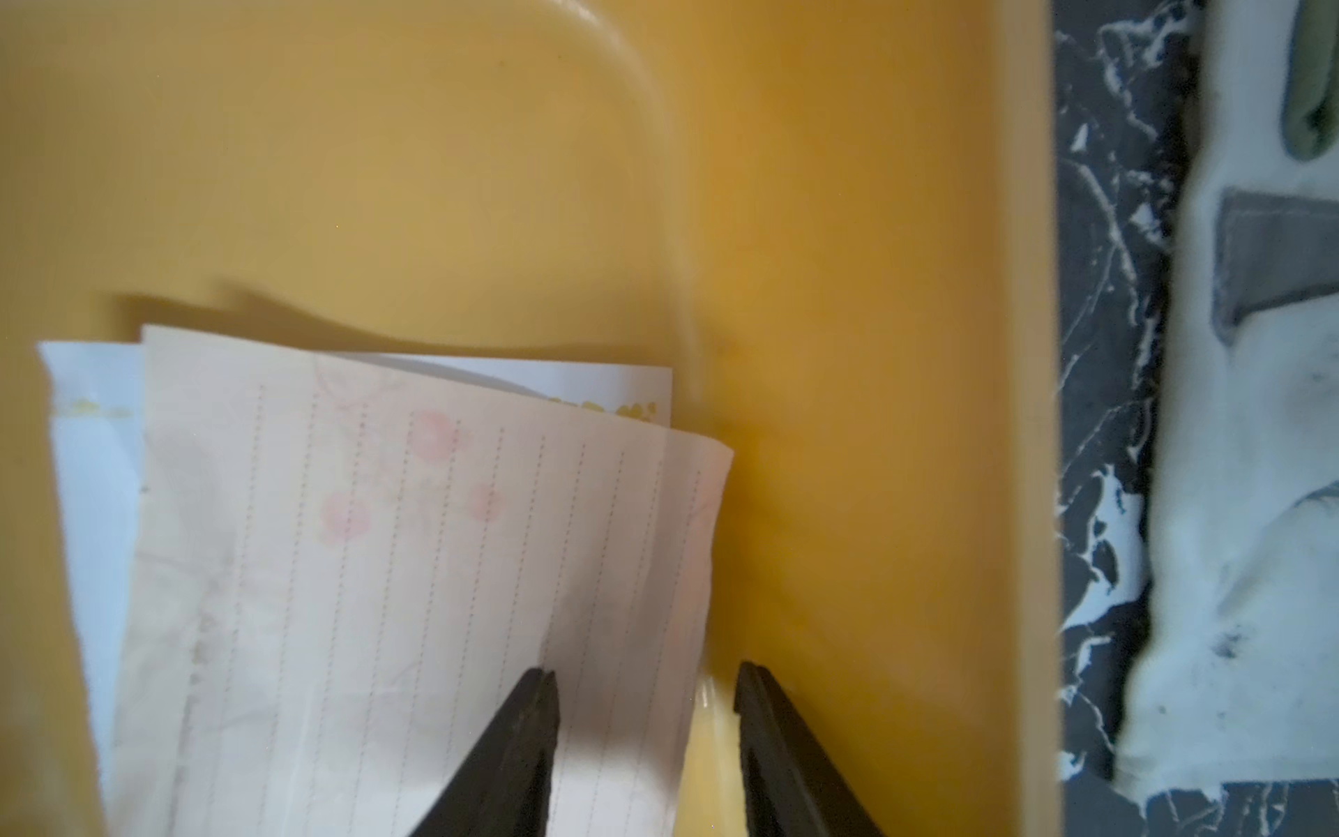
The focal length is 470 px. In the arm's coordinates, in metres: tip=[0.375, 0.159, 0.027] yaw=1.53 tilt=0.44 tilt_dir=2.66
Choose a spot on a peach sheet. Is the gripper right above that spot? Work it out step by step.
Peach sheet: pixel (406, 564)
Going straight down, the gripper lands at: (651, 687)
Offset right in the image ≈ -0.046 m
Offset up in the image ≈ 0.026 m
Image right, in the arm's axes = (cos(yaw), sin(yaw)) = (cos(1.53), sin(1.53)) = (0.041, 0.999)
Image up, in the arm's axes = (-sin(yaw), cos(yaw)) = (-0.999, 0.041)
Move = offset right × image right + offset up × image up = -0.046 × (0.041, 0.999) + 0.026 × (-0.999, 0.041) = (-0.028, -0.045) m
New position = tip + move = (0.375, 0.159) + (-0.028, -0.045) = (0.347, 0.114) m
Length of the move = √((-0.028)² + (-0.045)²) = 0.053 m
Lined up (within 0.02 m)? 0.053 ≥ 0.02, so no
